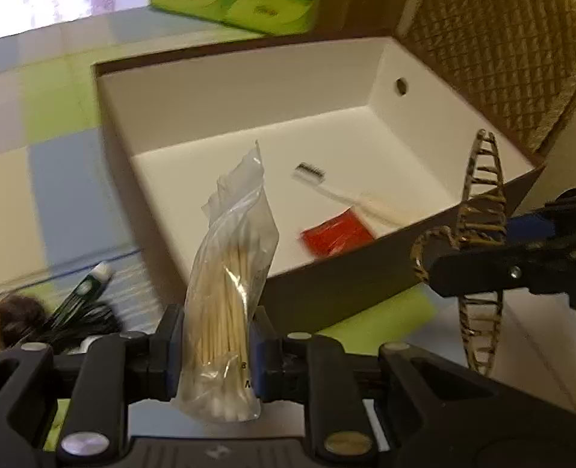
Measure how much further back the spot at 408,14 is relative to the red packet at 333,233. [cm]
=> ~58.9 centimeters.
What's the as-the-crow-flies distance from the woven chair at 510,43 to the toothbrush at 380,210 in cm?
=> ~59.4 centimeters.
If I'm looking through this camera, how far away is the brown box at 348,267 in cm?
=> ~27.6 centimeters.
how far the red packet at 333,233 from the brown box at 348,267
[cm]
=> ~12.1 centimeters.
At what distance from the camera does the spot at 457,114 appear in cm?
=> ~44.1 centimeters.
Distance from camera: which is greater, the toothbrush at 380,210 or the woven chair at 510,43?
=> The woven chair.
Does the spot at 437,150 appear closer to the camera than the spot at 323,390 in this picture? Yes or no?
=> No.
